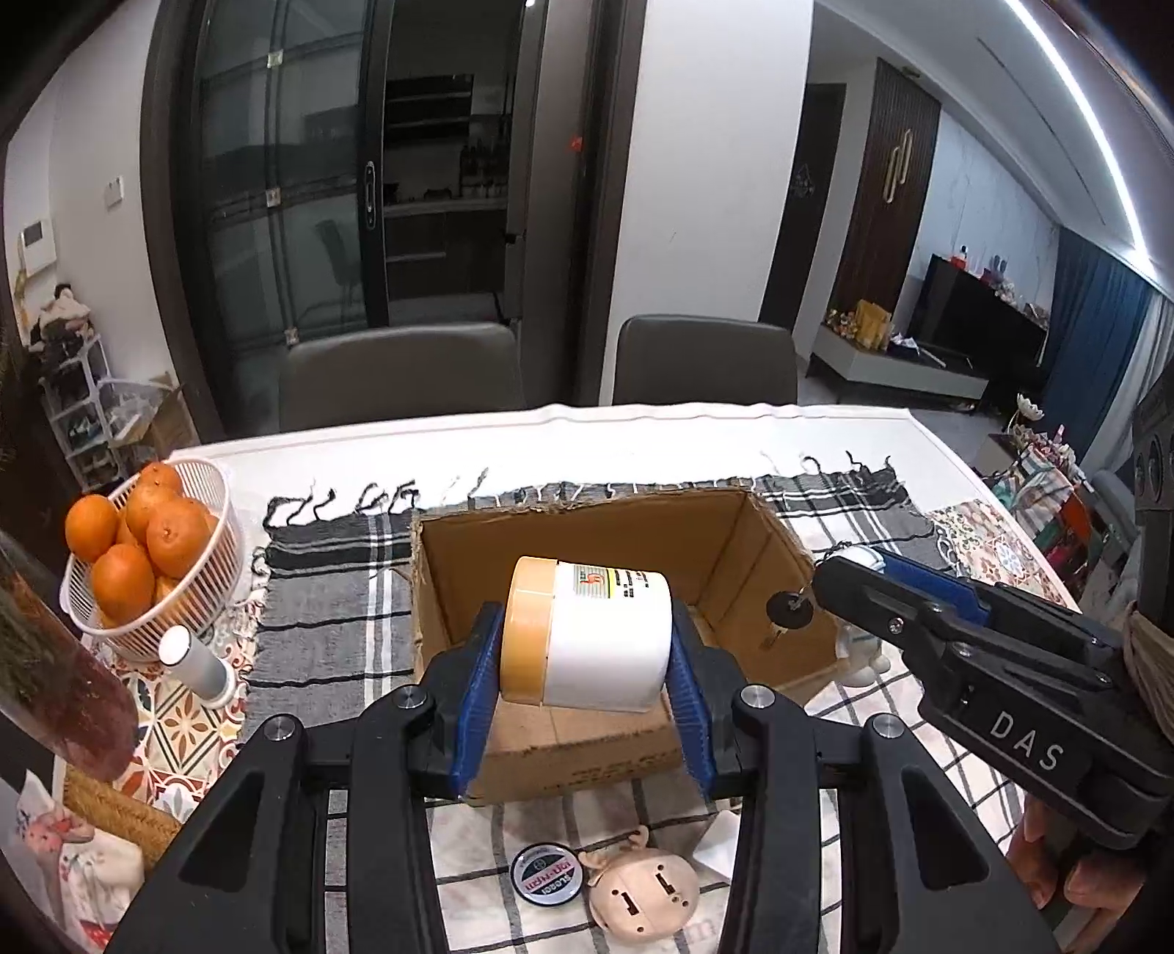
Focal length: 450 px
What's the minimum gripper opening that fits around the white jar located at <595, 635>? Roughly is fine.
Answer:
Approximately 4 cm.
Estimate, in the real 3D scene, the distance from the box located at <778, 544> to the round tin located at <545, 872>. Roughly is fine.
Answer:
Approximately 27 cm.
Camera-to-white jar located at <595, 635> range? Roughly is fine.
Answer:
Approximately 10 cm.
